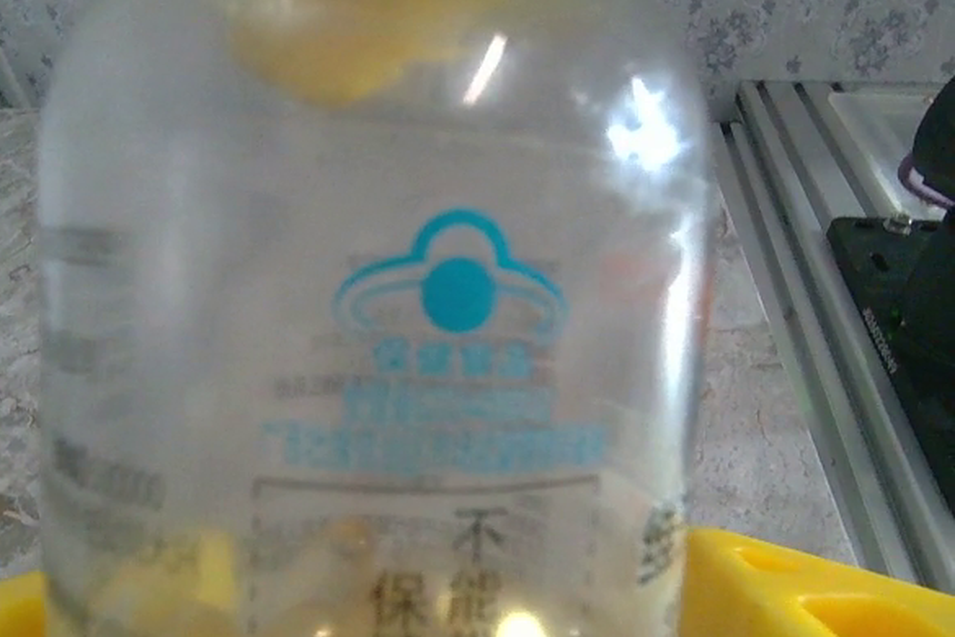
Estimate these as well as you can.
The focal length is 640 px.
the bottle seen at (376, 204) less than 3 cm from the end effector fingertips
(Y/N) N
